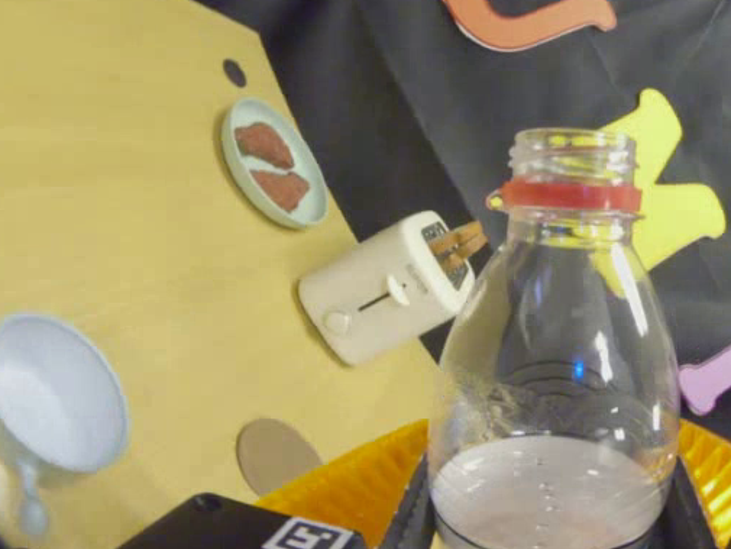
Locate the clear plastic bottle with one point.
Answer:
(552, 352)

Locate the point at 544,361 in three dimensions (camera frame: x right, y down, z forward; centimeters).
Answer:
(3.6, 2.1, 9.1)

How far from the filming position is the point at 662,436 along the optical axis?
0.279 ft

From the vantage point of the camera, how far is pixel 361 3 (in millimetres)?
782

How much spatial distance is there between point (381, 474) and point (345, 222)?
69.6 centimetres

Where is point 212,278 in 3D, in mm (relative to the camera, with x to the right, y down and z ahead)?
(-157, 7, 461)

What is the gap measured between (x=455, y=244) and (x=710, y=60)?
27.44 inches

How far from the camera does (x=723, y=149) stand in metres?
0.692

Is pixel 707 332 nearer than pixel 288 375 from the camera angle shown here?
No

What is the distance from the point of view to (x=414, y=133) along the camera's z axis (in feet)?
2.673

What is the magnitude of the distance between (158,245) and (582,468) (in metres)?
0.415

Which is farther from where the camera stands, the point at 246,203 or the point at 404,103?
the point at 404,103

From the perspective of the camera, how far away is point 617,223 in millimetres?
89

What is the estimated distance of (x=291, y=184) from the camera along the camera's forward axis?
0.665m

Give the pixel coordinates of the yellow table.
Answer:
[45,135]

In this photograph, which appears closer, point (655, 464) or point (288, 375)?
point (655, 464)

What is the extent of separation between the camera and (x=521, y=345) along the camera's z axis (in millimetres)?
94

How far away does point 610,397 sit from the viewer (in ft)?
0.279

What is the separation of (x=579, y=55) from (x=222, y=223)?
69.6 cm

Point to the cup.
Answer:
(54, 396)
